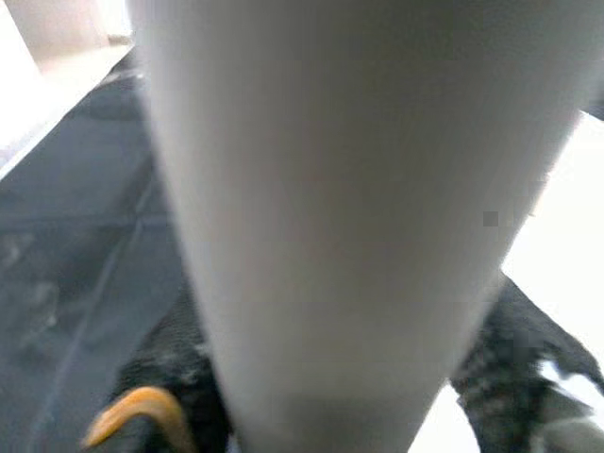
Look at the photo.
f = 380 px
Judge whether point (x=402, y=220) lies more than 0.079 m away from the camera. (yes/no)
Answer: No
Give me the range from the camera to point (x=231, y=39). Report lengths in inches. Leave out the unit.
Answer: 1.7
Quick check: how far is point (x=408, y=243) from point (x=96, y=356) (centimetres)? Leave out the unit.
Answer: 24.0
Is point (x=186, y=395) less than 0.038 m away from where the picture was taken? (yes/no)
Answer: No
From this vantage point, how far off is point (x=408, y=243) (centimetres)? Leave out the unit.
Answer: 4.9
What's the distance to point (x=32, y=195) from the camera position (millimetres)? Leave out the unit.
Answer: 353
